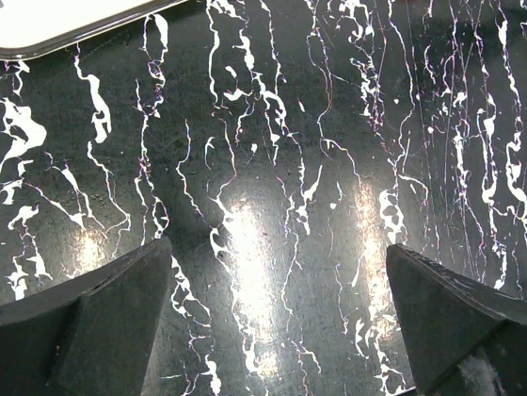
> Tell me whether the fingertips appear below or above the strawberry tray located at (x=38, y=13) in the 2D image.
below
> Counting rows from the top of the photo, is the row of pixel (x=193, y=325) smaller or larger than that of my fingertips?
larger
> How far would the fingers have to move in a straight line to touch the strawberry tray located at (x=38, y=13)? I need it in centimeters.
26.5
